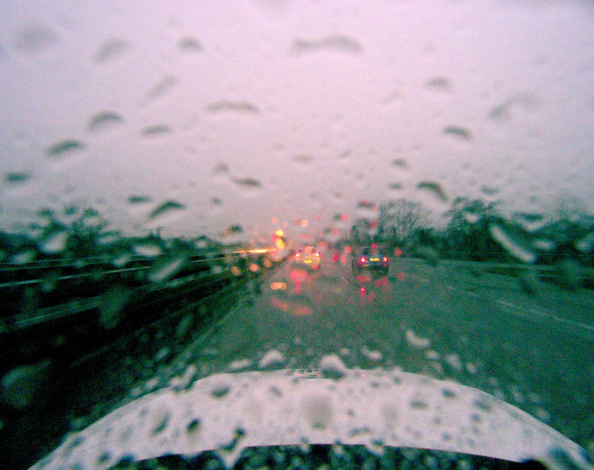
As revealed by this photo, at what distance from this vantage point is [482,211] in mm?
35293

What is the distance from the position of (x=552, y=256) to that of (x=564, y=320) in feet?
73.6

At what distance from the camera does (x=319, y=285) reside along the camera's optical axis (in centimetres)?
2082

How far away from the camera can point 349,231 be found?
1668 cm

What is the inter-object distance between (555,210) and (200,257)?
2831 centimetres

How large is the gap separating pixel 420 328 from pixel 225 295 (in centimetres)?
652

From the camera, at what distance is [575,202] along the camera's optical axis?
83.2ft

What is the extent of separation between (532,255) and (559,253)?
2229 mm

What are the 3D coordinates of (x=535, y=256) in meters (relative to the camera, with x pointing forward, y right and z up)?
(25.26, 18.85, -1.68)

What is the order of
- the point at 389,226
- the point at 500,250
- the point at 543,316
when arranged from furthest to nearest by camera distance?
the point at 500,250, the point at 389,226, the point at 543,316

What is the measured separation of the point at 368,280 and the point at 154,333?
40.2ft

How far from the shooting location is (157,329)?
617cm

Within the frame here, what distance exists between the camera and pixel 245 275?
641 inches

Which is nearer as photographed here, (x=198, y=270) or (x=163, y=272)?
(x=163, y=272)

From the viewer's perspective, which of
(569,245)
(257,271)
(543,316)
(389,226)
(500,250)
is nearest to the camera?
(543,316)

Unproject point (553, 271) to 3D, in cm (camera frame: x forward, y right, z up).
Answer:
(1609, 1292, -181)

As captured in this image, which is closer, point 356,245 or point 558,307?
point 558,307

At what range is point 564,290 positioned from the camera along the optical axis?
10208mm

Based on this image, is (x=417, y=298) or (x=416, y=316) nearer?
(x=416, y=316)

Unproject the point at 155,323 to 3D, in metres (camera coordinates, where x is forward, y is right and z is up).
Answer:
(6.27, -2.67, -1.65)

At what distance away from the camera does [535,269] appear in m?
17.2

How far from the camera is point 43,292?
3.98 metres

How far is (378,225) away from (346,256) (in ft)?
7.52
